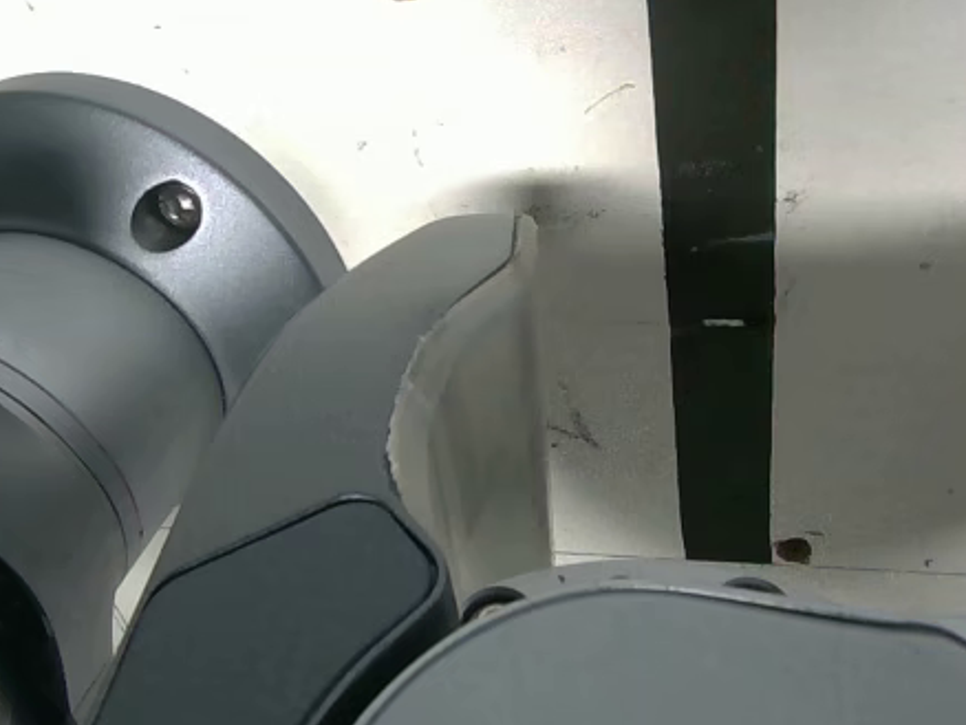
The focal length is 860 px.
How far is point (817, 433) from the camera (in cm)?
17.8
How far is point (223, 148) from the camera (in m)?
0.160
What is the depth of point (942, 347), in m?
0.162
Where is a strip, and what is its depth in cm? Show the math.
Location: (717, 195)
Edge pixels: (662, 210), (775, 210)
Span in pixels = 775 − 662 = 113 px
Physical span ≈ 2.0 cm
Depth = focal length × physical span / span in pixels = 860 × 2.0 / 113 = 15.2 cm
